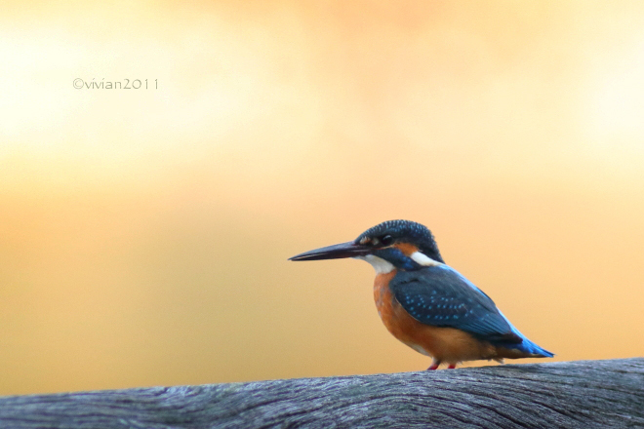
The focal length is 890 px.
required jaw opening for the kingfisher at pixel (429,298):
4.5 centimeters.
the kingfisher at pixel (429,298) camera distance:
44.1 centimeters.
